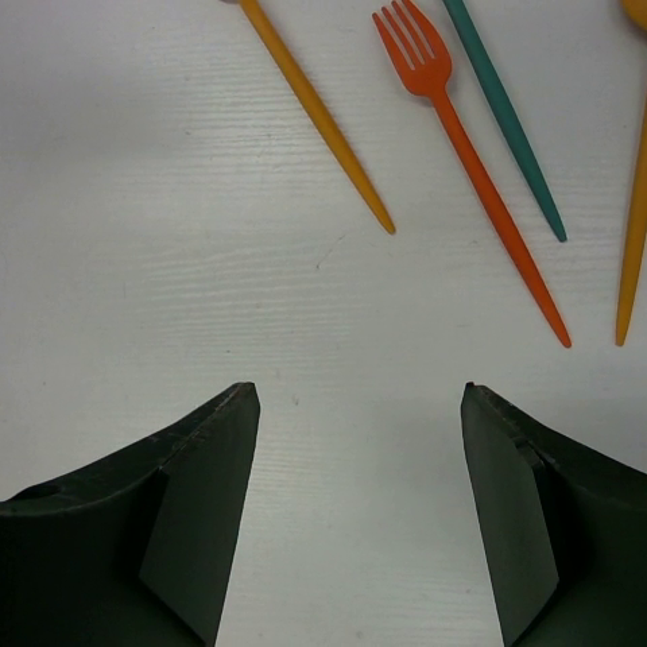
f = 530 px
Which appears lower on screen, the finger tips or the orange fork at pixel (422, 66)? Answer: the finger tips
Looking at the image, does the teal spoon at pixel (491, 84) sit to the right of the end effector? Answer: yes
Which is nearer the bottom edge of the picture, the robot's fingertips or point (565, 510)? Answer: point (565, 510)
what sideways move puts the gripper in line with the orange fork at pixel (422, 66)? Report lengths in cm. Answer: 2.8 cm right
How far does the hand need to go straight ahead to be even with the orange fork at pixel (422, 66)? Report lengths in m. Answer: roughly 0.153 m
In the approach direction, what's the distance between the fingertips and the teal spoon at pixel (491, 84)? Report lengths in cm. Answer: roughly 15.1 cm
